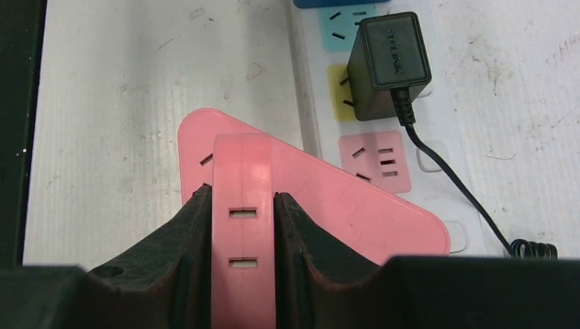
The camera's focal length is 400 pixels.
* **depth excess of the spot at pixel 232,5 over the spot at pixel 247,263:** 16 cm
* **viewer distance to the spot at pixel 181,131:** 19 cm
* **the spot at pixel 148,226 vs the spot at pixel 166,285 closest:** the spot at pixel 166,285
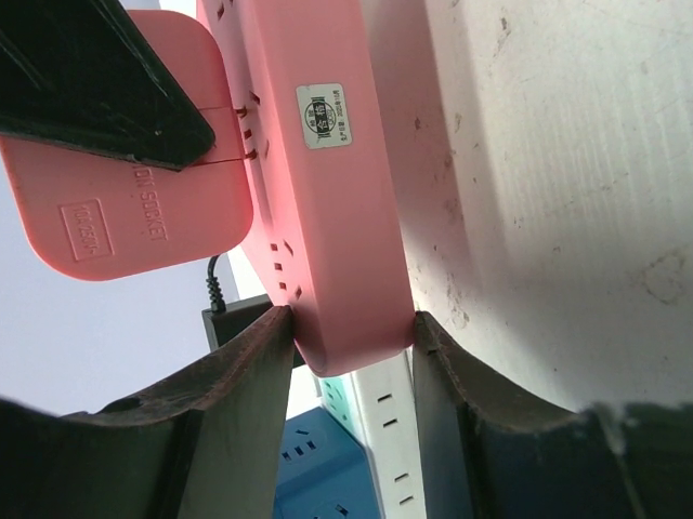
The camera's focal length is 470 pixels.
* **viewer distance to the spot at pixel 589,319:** 12 cm
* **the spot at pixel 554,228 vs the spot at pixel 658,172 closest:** the spot at pixel 658,172
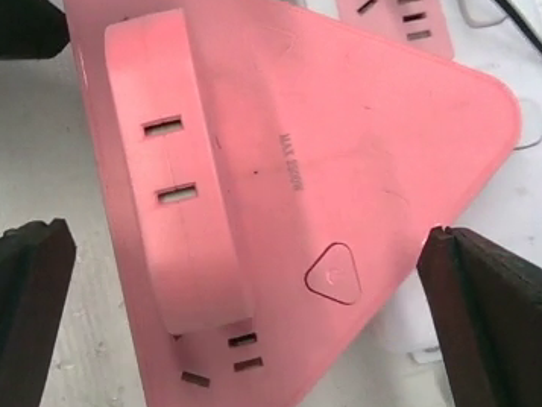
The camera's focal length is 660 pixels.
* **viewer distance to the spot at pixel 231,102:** 17 cm
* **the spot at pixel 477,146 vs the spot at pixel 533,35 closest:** the spot at pixel 477,146
